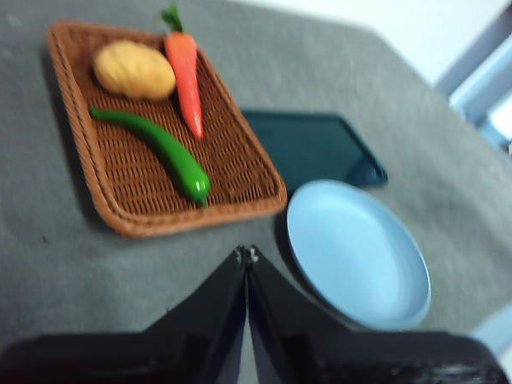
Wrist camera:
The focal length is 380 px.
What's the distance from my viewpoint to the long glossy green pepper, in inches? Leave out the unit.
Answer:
15.8
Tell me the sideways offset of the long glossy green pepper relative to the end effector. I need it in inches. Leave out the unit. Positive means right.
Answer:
-2.9
